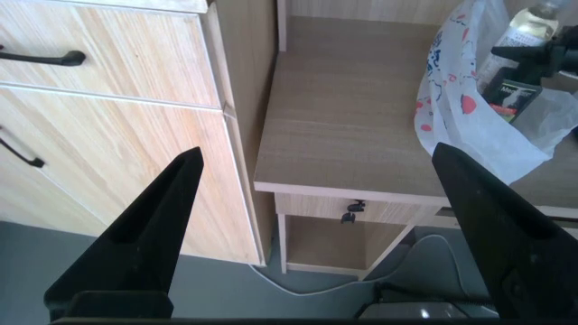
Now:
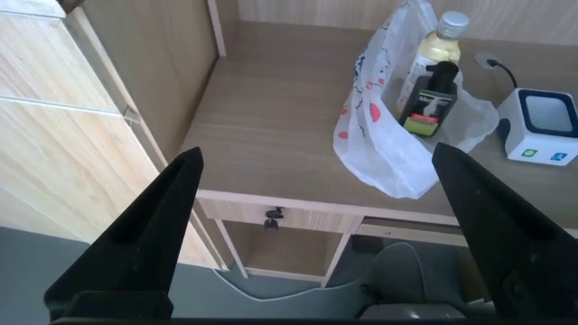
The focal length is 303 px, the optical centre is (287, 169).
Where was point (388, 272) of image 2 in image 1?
[424, 264]
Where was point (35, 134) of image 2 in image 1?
[118, 131]
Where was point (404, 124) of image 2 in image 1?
hidden
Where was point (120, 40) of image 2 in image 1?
[230, 35]
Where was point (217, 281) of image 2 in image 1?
[254, 277]
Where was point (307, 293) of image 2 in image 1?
[345, 287]
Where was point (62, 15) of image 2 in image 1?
[204, 11]
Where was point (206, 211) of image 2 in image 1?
[277, 206]
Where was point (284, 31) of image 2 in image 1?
[337, 25]
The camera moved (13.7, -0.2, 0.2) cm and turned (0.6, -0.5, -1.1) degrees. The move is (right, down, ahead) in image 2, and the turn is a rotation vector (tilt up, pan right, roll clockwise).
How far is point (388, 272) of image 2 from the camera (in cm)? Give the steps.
Same point in image 1: (424, 264)
Lens distortion: small
Without the rotation = (424, 264) rotated by (-0.6, 0.5, 1.1) degrees = (426, 271)
Parallax in x = 426 − 388 = 38 px
Pixels from centre = 426 − 287 = 139 px
Depth = (focal length × move right − pixels from centre × move ahead) ÷ parallax = (303 × 13.7 − 139 × 0.2) ÷ 38 = (4151.1 − 27.8) ÷ 38 = 4123.3 ÷ 38 = 108.5 cm
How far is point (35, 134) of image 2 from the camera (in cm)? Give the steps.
Same point in image 1: (118, 131)
Lens distortion: small
Without the rotation = (118, 131) rotated by (-0.6, 0.5, 1.1) degrees = (122, 131)
Parallax in x = 122 − 35 = 87 px
Pixels from centre = 122 − 287 = -165 px
Depth = (focal length × move right − pixels from centre × move ahead) ÷ parallax = (303 × 13.7 − (-165) × 0.2) ÷ 87 = (4151.1 − (-33)) ÷ 87 = 4184.1 ÷ 87 = 48.1 cm
